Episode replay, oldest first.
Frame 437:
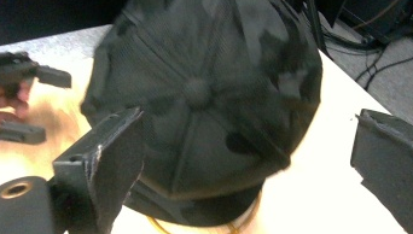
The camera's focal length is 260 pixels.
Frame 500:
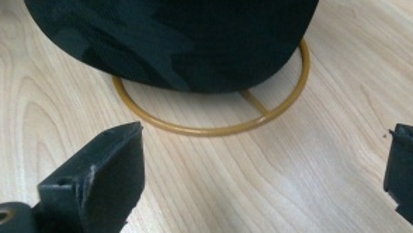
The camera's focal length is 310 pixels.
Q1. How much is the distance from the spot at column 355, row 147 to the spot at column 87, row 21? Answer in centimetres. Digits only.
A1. 18.6

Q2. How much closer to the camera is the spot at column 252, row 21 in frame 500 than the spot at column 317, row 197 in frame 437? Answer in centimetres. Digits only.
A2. 16.4

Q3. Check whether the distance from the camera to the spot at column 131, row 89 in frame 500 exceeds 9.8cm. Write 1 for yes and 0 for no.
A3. 1

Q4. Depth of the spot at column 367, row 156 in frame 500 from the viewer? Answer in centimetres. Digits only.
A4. 19.2

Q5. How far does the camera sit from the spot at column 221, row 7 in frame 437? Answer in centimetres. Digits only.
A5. 16.4

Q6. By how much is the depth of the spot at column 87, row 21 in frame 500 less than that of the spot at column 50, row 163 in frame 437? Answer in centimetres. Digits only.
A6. 17.5

